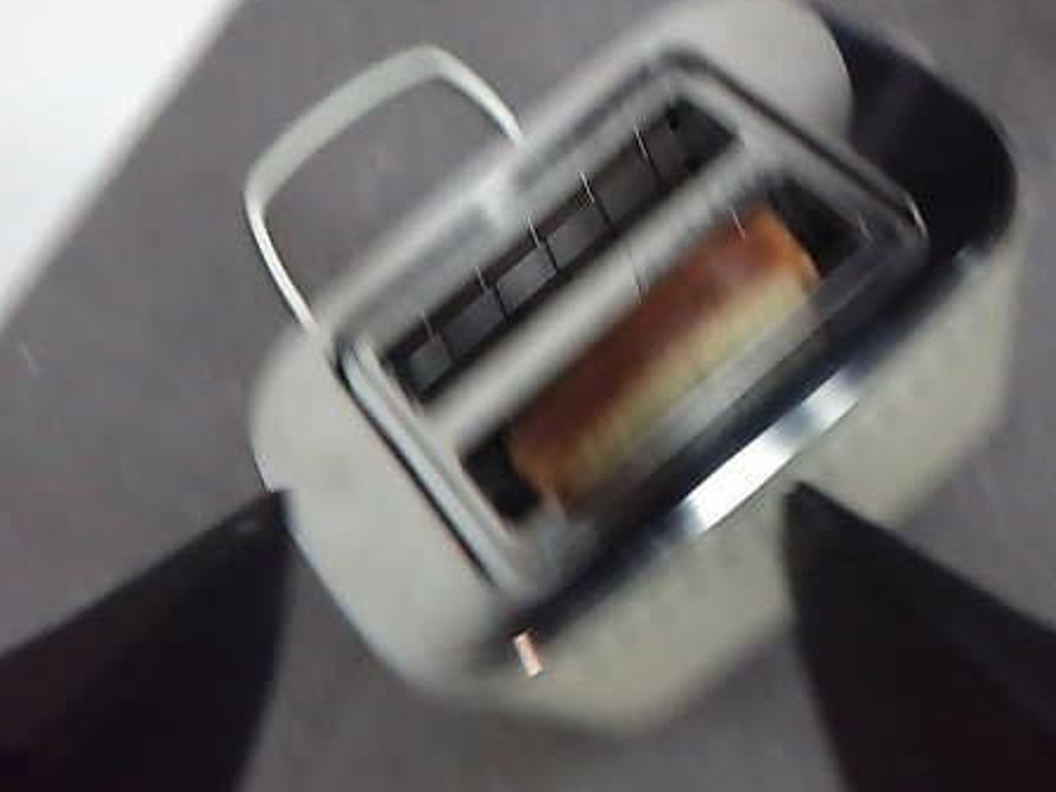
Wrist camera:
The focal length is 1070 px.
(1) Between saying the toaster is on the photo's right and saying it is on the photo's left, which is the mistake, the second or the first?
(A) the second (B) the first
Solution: A
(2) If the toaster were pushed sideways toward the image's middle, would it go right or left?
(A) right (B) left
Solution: B
